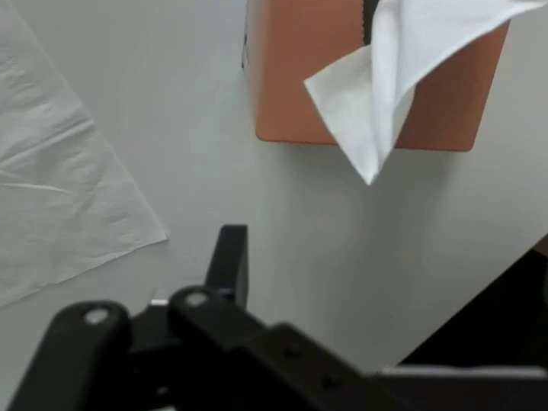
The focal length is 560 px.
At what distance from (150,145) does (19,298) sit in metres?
0.172

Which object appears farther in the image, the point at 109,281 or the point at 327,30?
the point at 109,281

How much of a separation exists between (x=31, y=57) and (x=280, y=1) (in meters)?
0.199

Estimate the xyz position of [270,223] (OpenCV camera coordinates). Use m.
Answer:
(-0.003, 0.015, 0.450)

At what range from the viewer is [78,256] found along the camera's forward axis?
44.4cm

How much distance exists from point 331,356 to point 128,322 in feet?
0.140

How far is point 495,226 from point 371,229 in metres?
0.111

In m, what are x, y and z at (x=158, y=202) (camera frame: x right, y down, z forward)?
(-0.087, -0.003, 0.428)

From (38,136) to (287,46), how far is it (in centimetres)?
21.8

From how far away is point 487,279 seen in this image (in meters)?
0.508

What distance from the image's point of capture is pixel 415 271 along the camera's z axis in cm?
49.4

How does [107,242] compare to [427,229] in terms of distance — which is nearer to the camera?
[107,242]

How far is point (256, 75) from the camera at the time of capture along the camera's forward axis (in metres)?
0.281

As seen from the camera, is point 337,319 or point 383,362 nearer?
point 337,319

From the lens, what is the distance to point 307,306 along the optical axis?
1.640 feet

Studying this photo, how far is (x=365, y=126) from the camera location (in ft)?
0.585

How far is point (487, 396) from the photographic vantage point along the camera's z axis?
0.091 metres

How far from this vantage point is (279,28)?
0.818ft

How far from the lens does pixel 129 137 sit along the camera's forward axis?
0.399 meters

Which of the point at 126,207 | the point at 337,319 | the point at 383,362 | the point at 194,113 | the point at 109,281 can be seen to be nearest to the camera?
the point at 194,113

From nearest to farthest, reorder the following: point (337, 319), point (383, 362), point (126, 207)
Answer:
point (126, 207) → point (337, 319) → point (383, 362)

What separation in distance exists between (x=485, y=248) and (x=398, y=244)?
80 millimetres

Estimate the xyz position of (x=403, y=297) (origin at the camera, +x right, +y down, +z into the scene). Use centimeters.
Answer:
(11.8, 8.3, 50.8)
